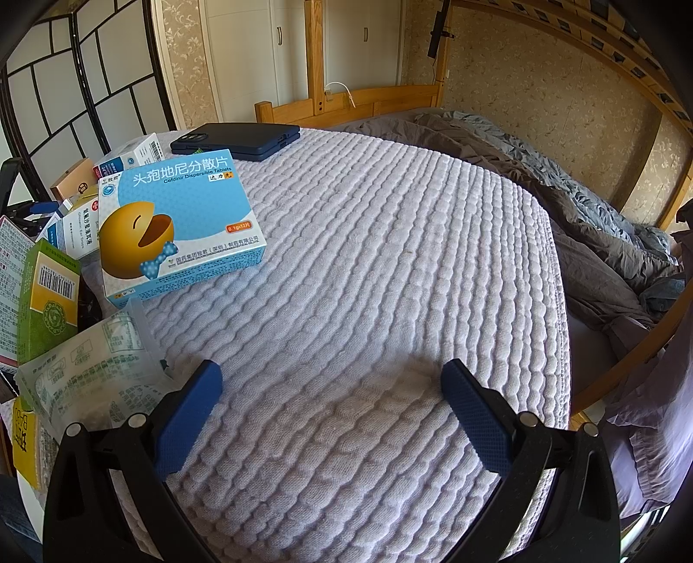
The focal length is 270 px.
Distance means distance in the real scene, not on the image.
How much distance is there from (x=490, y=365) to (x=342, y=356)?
72mm

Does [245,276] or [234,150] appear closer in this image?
[245,276]

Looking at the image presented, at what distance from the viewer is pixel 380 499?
0.078m

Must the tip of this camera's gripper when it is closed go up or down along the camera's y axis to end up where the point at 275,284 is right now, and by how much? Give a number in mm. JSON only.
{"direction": "up", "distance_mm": 40}

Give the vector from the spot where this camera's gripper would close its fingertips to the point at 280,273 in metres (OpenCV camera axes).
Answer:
(-0.029, -0.046, 0.014)

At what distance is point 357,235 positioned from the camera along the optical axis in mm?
159

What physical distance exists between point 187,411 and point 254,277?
83 millimetres

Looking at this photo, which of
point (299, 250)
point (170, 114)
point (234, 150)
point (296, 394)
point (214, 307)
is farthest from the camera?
point (170, 114)

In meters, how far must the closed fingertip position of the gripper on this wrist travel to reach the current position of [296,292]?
0.041

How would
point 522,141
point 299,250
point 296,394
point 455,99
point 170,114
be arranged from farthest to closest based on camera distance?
point 455,99 → point 522,141 → point 170,114 → point 299,250 → point 296,394

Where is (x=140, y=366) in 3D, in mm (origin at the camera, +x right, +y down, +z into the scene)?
(-81, 32, 87)

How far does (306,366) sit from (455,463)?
0.078 metres

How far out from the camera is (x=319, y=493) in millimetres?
81

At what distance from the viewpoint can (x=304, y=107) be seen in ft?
3.381

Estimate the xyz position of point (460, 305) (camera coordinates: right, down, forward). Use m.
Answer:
(0.067, 0.008, 0.129)

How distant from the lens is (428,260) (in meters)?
0.148

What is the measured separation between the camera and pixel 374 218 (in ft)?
0.557

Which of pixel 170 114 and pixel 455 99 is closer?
pixel 170 114

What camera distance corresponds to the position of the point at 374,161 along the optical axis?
21.5cm

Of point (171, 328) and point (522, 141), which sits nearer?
point (171, 328)

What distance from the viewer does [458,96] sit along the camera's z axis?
1.561 m

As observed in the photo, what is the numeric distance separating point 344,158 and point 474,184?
11.9cm

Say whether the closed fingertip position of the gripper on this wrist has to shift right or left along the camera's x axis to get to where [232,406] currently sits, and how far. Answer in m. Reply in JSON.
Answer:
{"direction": "left", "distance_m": 0.044}

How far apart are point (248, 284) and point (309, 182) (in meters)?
0.104

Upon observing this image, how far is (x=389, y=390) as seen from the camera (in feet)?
0.347

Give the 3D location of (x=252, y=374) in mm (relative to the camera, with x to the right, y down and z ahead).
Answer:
(-36, 37, 110)

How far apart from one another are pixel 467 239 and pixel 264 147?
0.190 metres
